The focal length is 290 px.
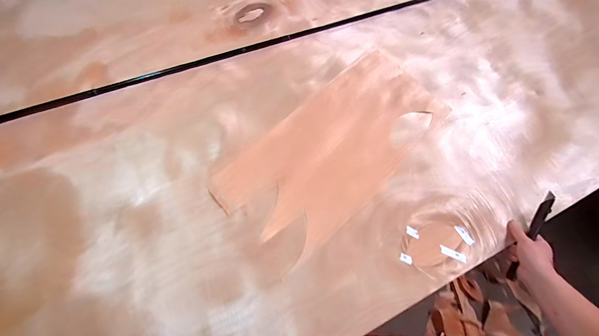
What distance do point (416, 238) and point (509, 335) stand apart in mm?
975

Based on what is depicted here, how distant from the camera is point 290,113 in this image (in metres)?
0.67

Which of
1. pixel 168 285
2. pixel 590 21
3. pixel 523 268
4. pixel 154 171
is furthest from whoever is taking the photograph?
pixel 590 21

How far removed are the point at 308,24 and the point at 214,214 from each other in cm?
56.0

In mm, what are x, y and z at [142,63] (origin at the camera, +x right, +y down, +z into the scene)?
(-417, -277, 773)

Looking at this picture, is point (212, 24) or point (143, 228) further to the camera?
point (212, 24)

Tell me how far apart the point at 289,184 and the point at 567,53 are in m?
0.74

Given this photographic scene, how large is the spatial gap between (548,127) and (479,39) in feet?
0.88

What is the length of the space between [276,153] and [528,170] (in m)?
0.52

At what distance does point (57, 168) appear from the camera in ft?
2.13

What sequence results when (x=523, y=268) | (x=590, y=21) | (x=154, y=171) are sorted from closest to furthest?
(x=523, y=268)
(x=154, y=171)
(x=590, y=21)

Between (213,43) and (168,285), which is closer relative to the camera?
(168,285)

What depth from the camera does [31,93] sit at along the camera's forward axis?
0.75 metres

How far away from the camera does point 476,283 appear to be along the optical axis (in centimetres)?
120.6

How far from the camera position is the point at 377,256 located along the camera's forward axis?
1.839 feet

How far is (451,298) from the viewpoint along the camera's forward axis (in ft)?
3.90

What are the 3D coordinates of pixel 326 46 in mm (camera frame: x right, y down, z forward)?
(70, -310, 744)

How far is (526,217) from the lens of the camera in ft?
1.85

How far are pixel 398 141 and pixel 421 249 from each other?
0.745 ft

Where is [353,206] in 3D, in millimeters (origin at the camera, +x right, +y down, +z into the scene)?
(109, 78, 594)

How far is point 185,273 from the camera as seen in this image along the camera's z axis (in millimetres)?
573

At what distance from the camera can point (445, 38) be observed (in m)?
0.73

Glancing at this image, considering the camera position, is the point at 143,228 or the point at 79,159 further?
the point at 79,159
